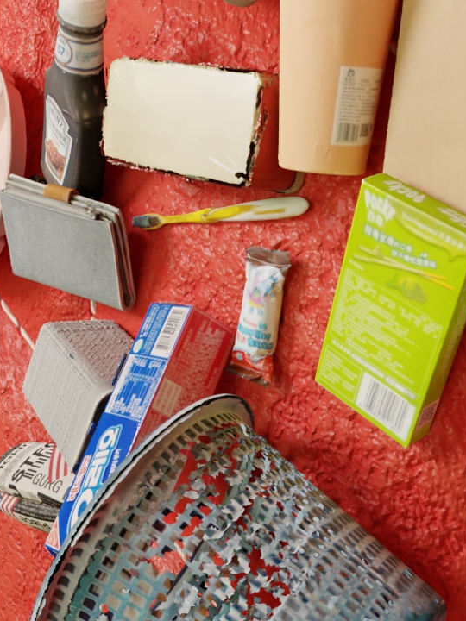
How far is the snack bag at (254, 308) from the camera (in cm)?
59.9
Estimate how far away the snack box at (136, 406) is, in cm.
60.2
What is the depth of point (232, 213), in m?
0.62
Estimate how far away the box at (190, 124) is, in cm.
59.5
